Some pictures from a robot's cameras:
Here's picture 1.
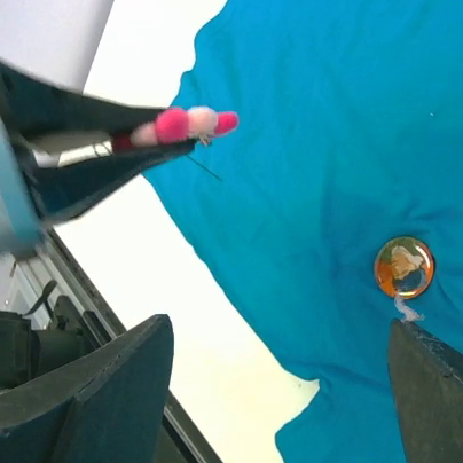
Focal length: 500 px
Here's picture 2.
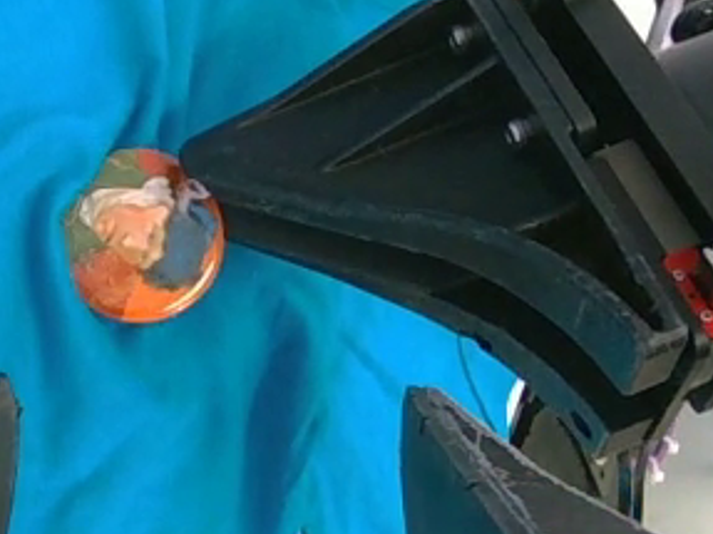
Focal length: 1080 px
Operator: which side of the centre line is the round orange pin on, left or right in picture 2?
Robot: left
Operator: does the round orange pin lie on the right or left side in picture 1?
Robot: right
